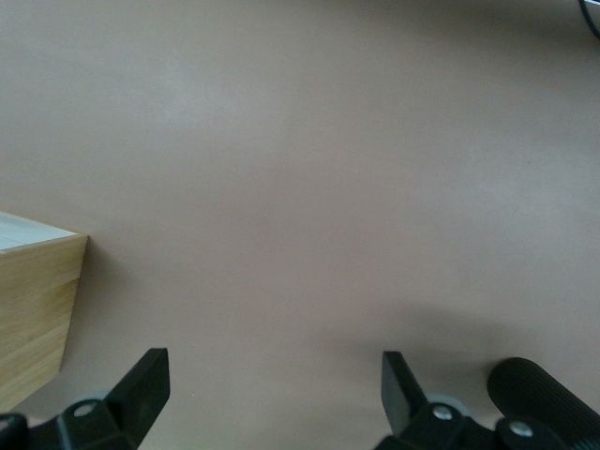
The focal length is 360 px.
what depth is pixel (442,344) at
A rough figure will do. About 589 mm.
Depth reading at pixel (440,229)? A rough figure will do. Somewhere near 567 mm.
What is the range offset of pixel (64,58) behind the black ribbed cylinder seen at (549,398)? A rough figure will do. I'd say 93 mm.
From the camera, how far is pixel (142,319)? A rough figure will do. It's 608 mm away.
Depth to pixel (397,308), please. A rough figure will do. Depth: 585 mm.
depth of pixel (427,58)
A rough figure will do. Around 537 mm.
